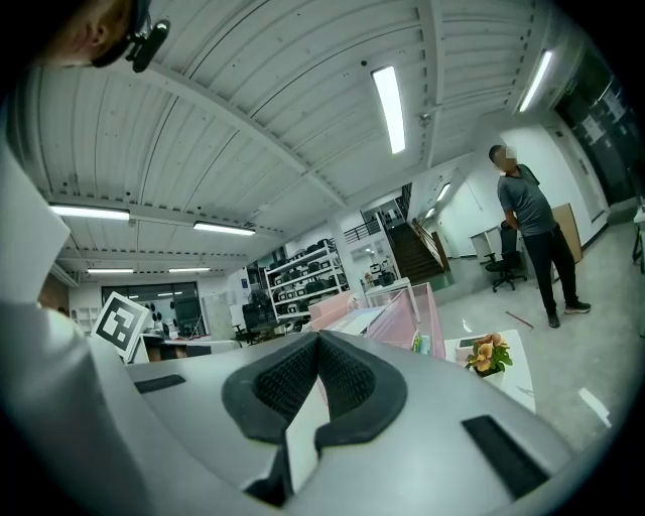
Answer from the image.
The spot at pixel (x=239, y=171) appears at a camera distance of 179 cm.
Comparing the spot at pixel (x=235, y=163) and the spot at pixel (x=261, y=312), the more distant object is the spot at pixel (x=261, y=312).
The range from the camera to the spot at pixel (x=344, y=206) is 326 cm.
The distance from the camera to the spot at pixel (x=243, y=269) is 465 cm.
In this image, the depth of the spot at pixel (x=256, y=297) is roughly 428 cm.
The distance from the camera to the spot at pixel (x=217, y=311) comes out to 442 cm.
The Euclidean distance from the spot at pixel (x=256, y=297) to the spot at pixel (x=243, y=269) measures 107 cm.
